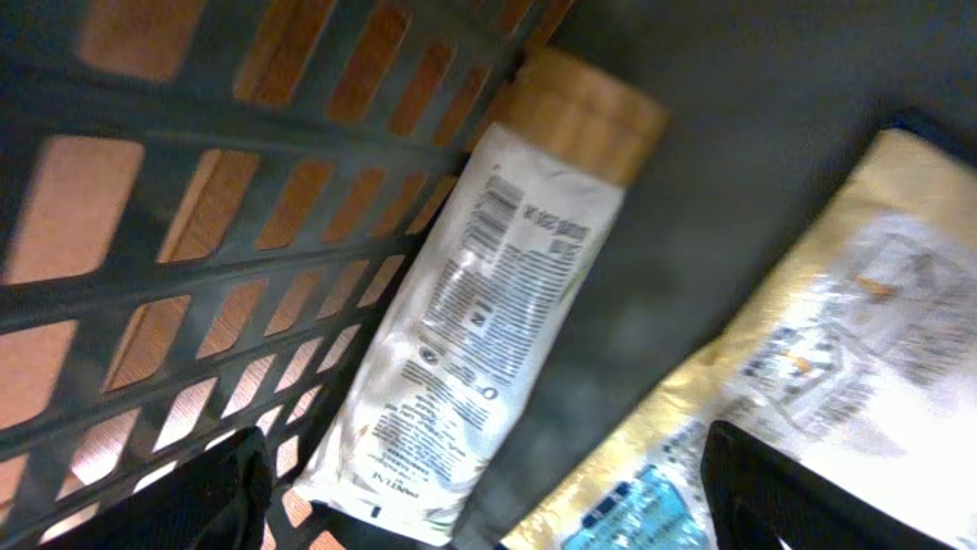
### Suppose the picture is rotated 270 degrees clockwise. Is the blue label at <648, 514> then in the top or bottom half?
Top

### Between the blue label at <648, 514> and the image centre, which has the larger pixel x-coordinate, the object or the centre?
The object

### Sweeping a ruler's edge bottom-to-top across the picture, which object does it meet first, the white pouch at <489, 320> or the blue label at <648, 514>?
The blue label

